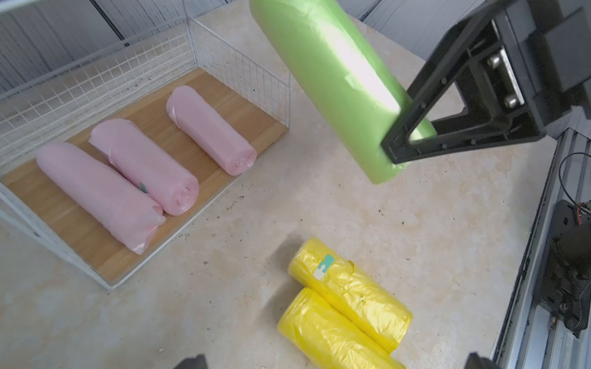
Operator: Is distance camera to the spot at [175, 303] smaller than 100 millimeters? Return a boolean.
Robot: False
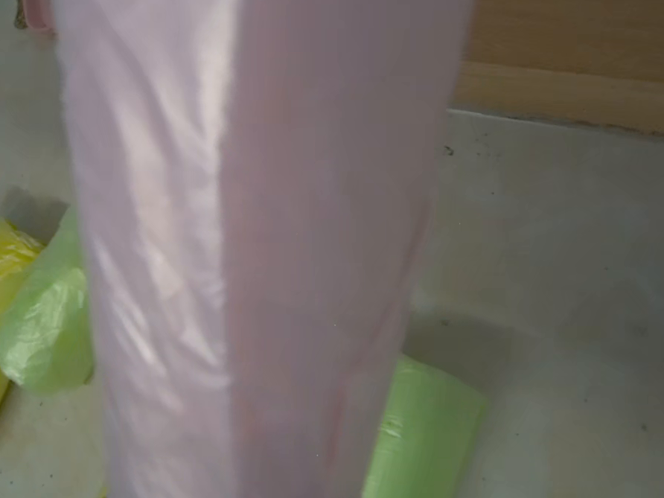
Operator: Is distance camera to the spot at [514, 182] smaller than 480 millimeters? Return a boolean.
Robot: True
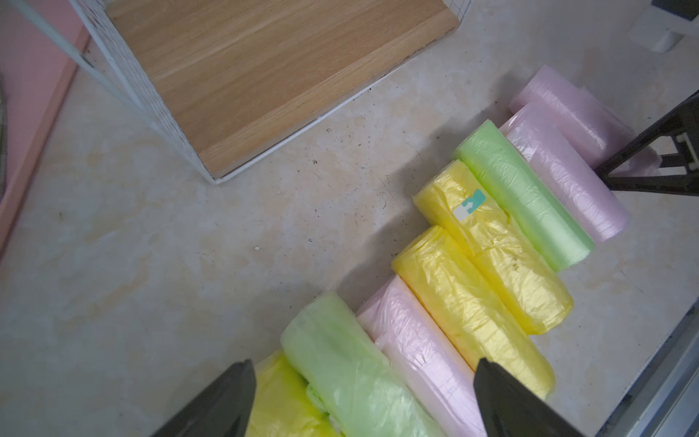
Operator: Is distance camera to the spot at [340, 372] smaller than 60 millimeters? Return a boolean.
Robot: False
